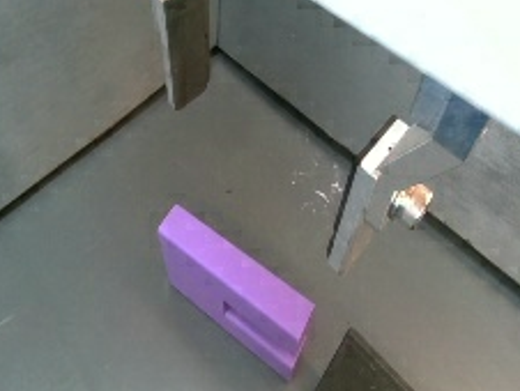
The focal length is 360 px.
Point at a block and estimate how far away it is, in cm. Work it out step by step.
Pixel: (261, 311)
Opposite edges: (159, 227), (302, 343)
Size in pixels = √((302 - 159)² + (343 - 227)²) = 184 px
Actual size ≈ 10.1 cm
Depth = focal length × actual size / size in pixels = 360 × 10.1 / 184 = 19.8 cm
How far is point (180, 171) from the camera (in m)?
0.319
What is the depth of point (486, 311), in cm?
25.4
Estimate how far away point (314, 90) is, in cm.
33.1
